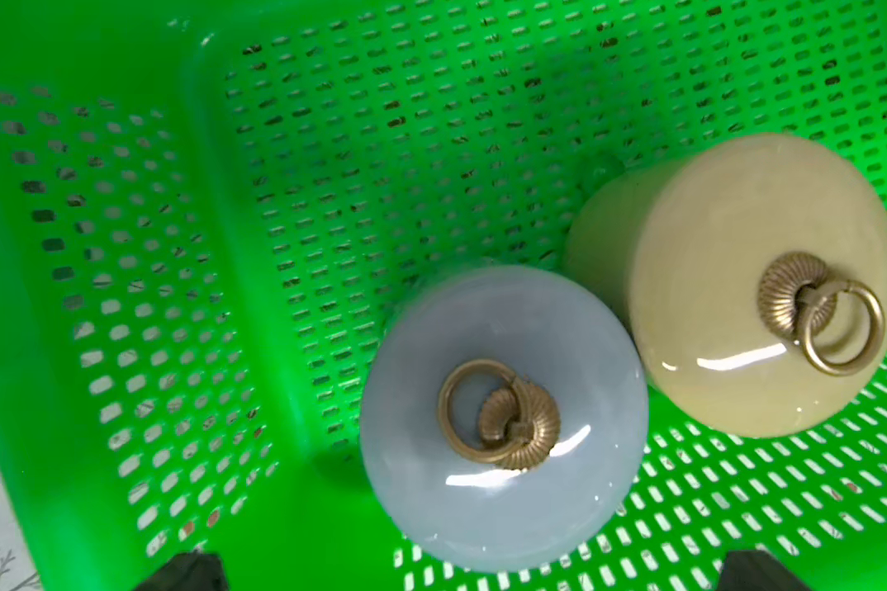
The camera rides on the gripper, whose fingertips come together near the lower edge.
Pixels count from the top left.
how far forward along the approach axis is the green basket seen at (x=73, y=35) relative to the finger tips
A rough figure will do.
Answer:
Roughly 11 cm
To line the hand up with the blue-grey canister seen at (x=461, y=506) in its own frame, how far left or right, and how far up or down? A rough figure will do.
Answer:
Left: 1 cm, down: 3 cm
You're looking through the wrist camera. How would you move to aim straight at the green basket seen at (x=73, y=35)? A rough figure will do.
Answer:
Left: 12 cm, up: 7 cm
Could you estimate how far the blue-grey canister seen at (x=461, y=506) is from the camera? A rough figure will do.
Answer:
Roughly 14 cm
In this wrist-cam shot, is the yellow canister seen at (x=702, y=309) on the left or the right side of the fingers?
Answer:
Right
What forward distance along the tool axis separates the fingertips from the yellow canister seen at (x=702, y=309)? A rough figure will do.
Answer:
Roughly 7 cm
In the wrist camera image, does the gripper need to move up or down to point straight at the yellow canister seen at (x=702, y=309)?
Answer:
Up
